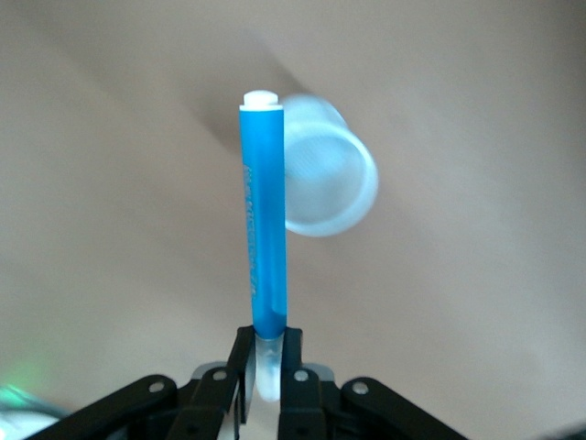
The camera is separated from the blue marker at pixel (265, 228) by 13 centimetres.
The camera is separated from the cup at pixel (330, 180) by 34 centimetres.
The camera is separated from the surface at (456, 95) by 33 centimetres.
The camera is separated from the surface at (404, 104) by 33 centimetres.
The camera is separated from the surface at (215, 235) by 40 centimetres.
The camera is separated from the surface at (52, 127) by 32 centimetres.
